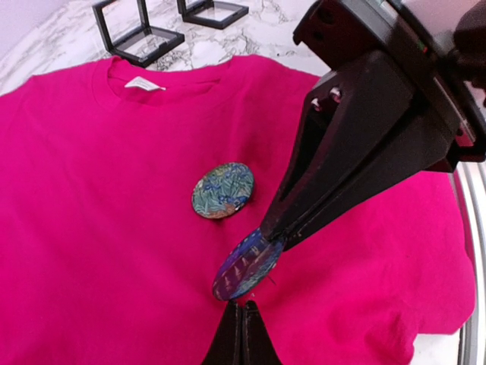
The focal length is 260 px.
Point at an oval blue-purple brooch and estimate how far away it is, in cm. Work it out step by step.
Location: (223, 192)
Edges: (196, 211), (251, 171)
Size in the image = √((251 − 196)² + (211 − 171)²) = 68 px
Physical size ≈ 4.5 cm
Depth = focal length × physical size ÷ size in the image = 260 × 4.5 ÷ 68 = 17.2 cm
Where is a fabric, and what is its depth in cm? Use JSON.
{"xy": [110, 260], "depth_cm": 15.1}
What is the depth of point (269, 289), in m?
0.142
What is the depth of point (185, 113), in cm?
21.3
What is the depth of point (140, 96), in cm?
22.2
